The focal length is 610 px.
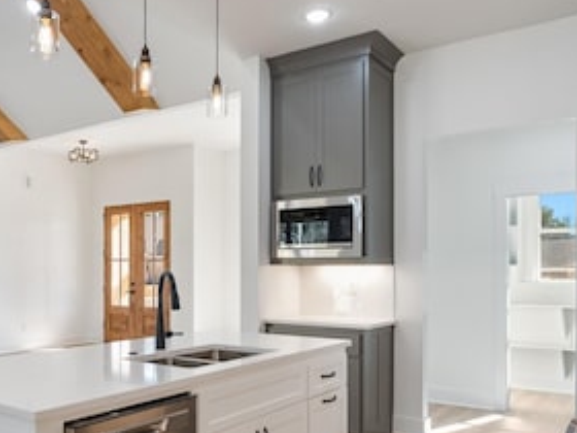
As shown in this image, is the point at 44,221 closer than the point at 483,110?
No

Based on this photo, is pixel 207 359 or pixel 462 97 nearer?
pixel 207 359

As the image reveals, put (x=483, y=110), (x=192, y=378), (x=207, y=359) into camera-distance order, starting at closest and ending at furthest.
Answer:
1. (x=192, y=378)
2. (x=207, y=359)
3. (x=483, y=110)

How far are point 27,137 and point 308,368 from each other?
589 centimetres

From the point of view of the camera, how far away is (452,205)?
6053mm

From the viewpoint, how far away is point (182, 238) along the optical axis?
28.7 feet

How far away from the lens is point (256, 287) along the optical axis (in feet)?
15.9

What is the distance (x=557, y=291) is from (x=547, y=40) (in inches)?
108

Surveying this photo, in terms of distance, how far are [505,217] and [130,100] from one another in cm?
373

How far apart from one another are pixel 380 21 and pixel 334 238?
1490mm

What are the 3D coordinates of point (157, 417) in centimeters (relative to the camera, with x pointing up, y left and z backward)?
(-65, 43, -189)

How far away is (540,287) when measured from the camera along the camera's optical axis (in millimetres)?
6512

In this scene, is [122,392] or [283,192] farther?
[283,192]

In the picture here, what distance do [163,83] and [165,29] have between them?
0.71 m

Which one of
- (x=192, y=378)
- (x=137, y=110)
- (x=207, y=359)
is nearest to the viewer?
(x=192, y=378)

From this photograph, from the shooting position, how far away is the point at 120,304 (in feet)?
31.1

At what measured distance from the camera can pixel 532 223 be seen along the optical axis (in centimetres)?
661

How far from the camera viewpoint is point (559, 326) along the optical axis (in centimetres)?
642

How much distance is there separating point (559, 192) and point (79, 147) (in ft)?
19.8

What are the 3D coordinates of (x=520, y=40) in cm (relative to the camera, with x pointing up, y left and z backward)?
(115, -149, -469)

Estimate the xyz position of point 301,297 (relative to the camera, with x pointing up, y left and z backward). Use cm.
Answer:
(-71, -8, -532)

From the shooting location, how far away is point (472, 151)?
5997mm

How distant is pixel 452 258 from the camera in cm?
605
